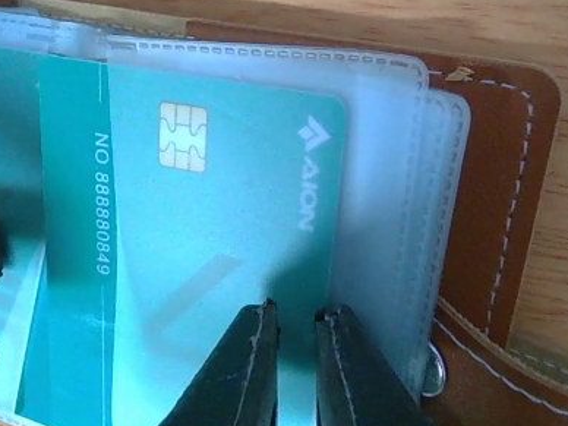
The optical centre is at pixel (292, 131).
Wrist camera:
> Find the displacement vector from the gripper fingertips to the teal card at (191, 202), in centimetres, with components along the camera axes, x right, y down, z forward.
-1.7, -2.2, -0.1
